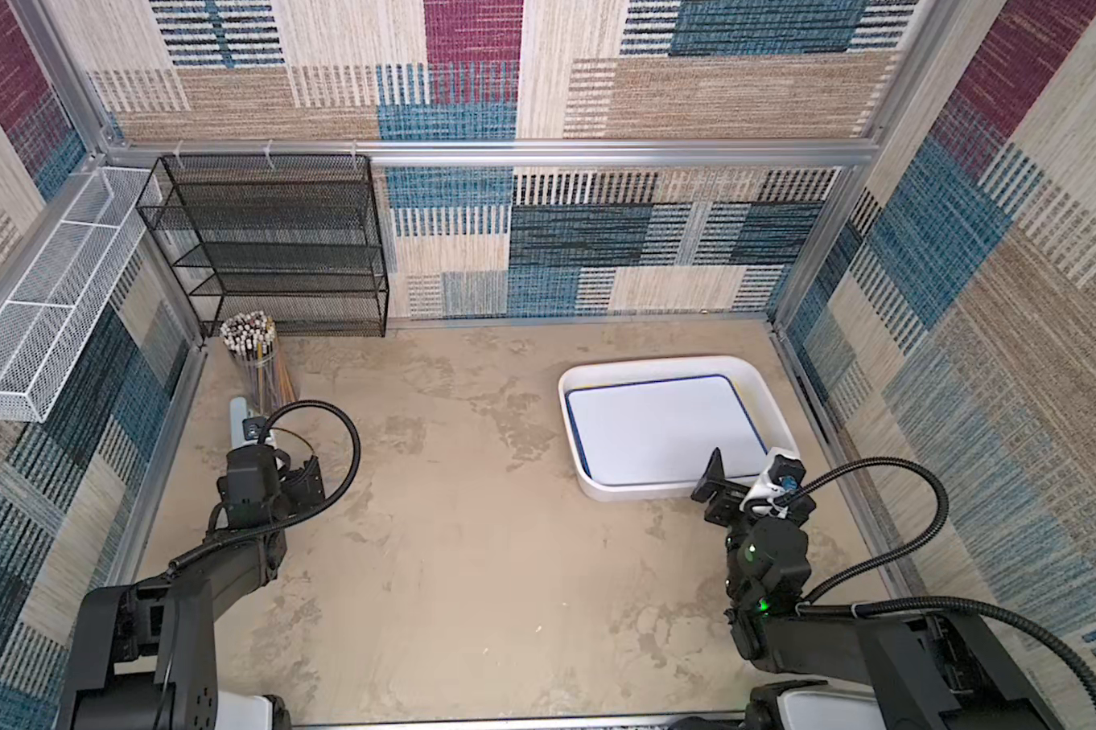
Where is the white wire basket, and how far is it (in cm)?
(14, 371), 71.4 cm
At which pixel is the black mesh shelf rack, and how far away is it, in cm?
(295, 240), 111.5 cm
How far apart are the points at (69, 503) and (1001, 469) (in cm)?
124.4
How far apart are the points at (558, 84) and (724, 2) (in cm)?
23.7
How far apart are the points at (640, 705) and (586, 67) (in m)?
0.88
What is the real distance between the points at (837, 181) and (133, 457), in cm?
129.0
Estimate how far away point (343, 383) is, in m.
1.14
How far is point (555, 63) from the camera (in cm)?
88.0
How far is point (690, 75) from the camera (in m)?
0.89
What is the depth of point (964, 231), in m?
0.81
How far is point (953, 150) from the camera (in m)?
0.82
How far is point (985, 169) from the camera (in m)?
0.77
